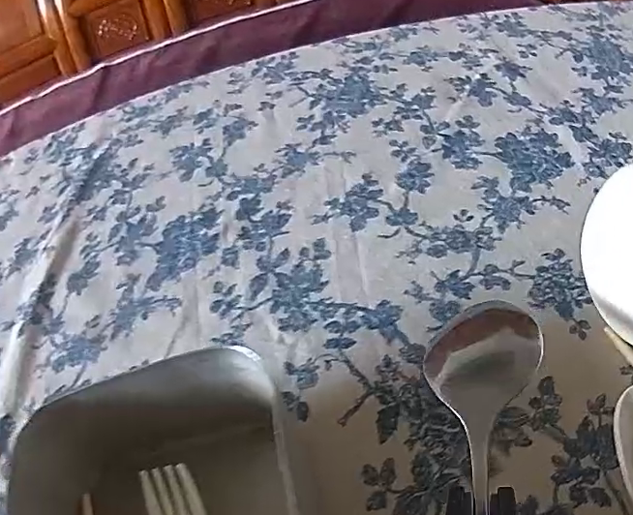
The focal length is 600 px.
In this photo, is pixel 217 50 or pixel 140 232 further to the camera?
pixel 217 50

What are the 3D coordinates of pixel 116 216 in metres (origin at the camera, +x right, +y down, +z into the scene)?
(-0.151, -0.034, 0.429)

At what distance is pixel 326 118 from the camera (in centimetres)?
45.5

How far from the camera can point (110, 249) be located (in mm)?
399

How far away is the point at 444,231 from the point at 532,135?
0.12 m

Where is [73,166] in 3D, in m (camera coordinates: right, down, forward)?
(-0.230, -0.089, 0.520)

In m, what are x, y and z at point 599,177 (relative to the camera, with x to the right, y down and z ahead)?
(0.170, -0.054, 0.334)

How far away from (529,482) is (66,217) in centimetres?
39.2

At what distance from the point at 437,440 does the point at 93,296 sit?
0.788ft

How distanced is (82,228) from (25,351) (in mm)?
116

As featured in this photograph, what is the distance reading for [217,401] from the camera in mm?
239

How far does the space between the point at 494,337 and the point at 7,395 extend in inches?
11.84

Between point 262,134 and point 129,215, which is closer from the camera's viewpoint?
point 129,215

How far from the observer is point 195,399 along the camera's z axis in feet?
0.78

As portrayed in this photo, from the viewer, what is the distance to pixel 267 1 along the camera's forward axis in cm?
113.1

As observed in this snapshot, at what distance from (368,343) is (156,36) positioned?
107.2 cm

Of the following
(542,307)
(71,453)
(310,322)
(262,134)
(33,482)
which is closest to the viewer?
(33,482)

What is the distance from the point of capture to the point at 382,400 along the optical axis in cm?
25.4

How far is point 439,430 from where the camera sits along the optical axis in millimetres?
235

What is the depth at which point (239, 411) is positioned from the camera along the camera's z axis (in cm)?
24.3

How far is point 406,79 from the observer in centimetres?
48.0

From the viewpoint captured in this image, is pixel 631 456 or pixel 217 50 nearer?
pixel 631 456

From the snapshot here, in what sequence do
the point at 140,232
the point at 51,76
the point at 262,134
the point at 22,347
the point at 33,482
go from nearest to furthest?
the point at 33,482 → the point at 22,347 → the point at 140,232 → the point at 262,134 → the point at 51,76
